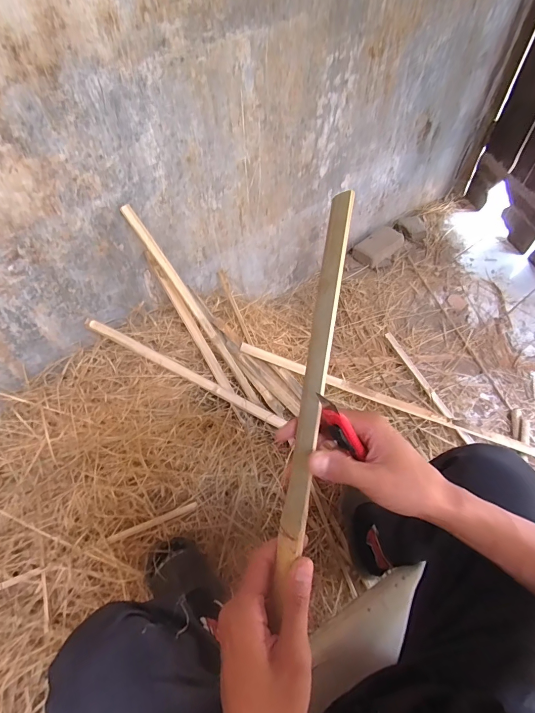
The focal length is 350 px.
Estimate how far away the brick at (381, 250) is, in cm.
140.9
